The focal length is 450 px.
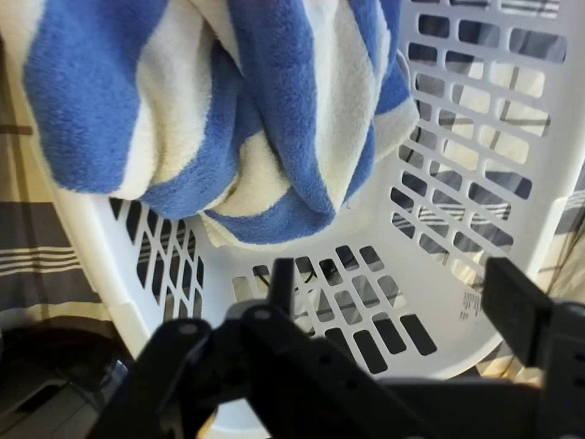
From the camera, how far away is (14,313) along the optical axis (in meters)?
0.576

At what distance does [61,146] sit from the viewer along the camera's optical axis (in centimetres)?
23.8

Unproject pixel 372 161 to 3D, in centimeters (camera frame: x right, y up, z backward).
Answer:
(7.5, 5.4, -41.5)

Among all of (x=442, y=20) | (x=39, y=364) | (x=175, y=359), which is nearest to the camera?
(x=175, y=359)

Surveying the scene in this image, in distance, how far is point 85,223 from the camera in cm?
29.3

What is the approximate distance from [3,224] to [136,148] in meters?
0.309

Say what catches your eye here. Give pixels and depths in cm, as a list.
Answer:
- towel (284, 135): 33.6 cm
- basket (449, 329): 52.6 cm

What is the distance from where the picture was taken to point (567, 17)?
35.3 cm

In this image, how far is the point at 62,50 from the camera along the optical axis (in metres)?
0.221

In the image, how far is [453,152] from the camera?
0.550 meters

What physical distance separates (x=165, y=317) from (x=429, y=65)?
40.3cm

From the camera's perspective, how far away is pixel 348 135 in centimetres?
36.9

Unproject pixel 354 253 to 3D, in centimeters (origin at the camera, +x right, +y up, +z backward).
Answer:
(9.0, -4.9, -63.6)

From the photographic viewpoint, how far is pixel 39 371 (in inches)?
21.51

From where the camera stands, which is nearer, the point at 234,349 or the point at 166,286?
the point at 234,349

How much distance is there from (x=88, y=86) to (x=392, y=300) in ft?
1.485

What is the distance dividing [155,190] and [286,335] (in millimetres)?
241

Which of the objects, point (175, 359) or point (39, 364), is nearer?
point (175, 359)
